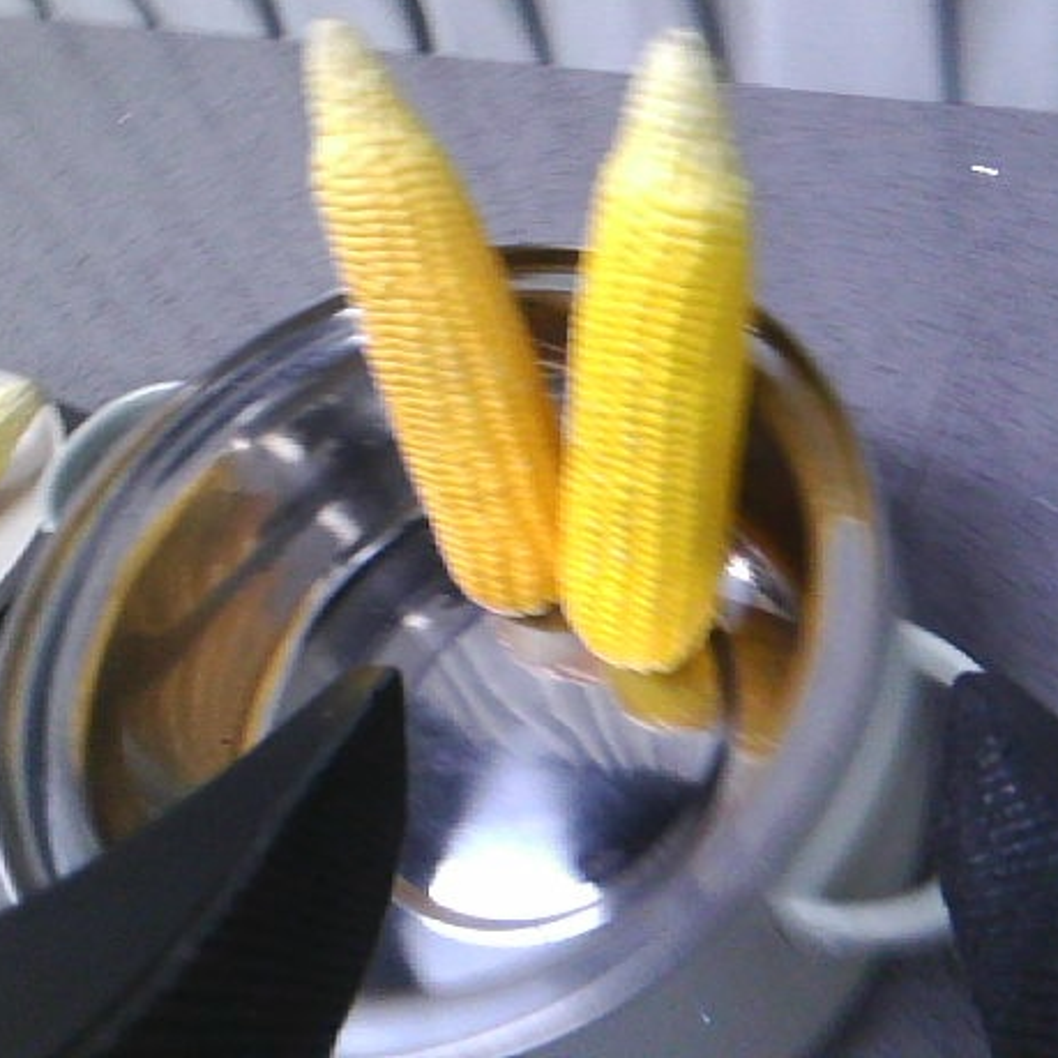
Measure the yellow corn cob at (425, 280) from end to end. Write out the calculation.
Actual span ≈ 18.5 cm
Edge pixels: (335, 23), (541, 610)
Span in pixels = √((541 − 335)² + (610 − 23)²) = 622 px
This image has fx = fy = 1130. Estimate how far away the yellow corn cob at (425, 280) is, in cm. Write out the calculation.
Distance from the camera = focal length × actual span / span in pixels = 1130 × 18.5 / 622 = 33.6 cm
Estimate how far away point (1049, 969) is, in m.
0.091
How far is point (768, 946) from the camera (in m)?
0.249
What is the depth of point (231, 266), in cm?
64.0
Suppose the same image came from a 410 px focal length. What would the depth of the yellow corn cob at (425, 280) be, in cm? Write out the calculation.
Distance from the camera = focal length × actual span / span in pixels = 410 × 18.5 / 622 = 12.2 cm
